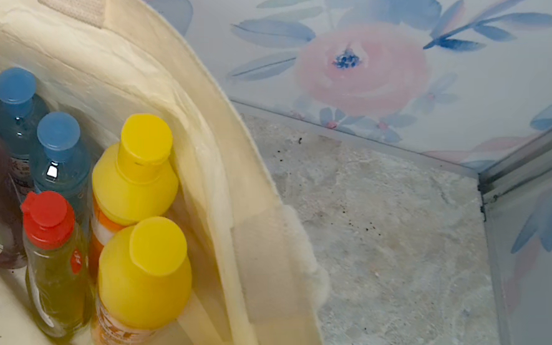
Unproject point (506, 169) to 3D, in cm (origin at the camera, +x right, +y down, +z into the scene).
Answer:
(26.7, -0.1, 66.1)

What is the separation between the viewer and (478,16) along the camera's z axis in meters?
0.513

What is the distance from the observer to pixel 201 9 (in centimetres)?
48.6

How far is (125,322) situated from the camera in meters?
0.231

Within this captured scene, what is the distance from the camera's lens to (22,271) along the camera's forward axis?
364 mm

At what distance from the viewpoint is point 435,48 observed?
53.9cm

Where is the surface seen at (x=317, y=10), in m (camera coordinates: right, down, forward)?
(0.037, -0.159, 0.497)

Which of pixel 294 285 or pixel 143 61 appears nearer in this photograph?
pixel 294 285

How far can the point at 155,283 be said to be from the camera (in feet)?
0.679

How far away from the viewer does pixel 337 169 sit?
57.9 centimetres

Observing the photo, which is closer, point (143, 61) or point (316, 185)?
point (143, 61)

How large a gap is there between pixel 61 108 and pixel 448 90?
44.8 centimetres

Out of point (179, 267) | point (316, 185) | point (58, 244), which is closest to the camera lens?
point (179, 267)

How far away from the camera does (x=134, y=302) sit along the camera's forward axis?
0.215 meters

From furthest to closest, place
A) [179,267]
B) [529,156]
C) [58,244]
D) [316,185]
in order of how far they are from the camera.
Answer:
[529,156] → [316,185] → [58,244] → [179,267]

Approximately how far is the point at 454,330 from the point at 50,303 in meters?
0.434

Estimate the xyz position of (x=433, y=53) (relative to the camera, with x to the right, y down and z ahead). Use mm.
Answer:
(154, -117, 544)

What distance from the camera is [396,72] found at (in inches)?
22.19

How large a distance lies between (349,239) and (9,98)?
39.9cm

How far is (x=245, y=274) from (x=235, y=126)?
0.202 feet

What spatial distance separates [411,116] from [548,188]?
0.167m

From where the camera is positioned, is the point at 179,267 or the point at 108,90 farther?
the point at 108,90

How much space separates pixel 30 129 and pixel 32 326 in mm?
177
